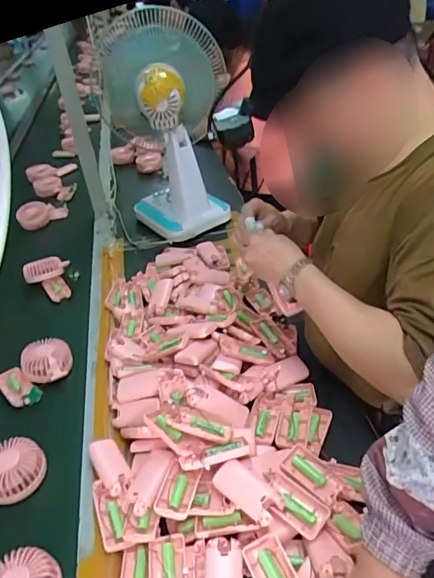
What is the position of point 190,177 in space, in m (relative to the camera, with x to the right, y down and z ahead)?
(-0.070, -0.289, 1.179)

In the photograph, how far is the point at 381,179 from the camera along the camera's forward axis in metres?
0.631

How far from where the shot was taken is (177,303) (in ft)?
3.136

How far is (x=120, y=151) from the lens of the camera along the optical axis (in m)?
1.764

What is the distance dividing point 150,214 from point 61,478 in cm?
78.6

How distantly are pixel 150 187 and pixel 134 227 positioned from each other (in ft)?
0.923

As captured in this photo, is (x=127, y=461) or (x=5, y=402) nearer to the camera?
(x=127, y=461)

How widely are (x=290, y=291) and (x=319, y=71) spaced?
0.934ft

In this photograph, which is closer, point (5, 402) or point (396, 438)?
point (396, 438)

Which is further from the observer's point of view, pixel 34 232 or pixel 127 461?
pixel 34 232

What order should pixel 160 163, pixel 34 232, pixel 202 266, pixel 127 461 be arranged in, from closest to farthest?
pixel 127 461 → pixel 202 266 → pixel 34 232 → pixel 160 163

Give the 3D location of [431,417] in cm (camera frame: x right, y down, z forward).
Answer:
(17.7, 10.6, 37.8)

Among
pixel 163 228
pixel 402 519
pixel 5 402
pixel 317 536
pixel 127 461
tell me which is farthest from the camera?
pixel 163 228

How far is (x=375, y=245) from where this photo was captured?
64.4 cm

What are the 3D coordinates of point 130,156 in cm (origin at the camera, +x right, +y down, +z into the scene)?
(-33.9, -52.1, 179.4)

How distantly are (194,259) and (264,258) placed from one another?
45.2 centimetres

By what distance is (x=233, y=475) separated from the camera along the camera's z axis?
1.927ft

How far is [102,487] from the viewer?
630 millimetres

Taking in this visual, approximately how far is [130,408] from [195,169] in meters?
0.677

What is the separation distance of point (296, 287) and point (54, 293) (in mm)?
682

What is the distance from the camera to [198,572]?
53.7 centimetres

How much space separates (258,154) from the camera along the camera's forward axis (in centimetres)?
165.6

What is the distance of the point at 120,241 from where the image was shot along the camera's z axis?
1246mm
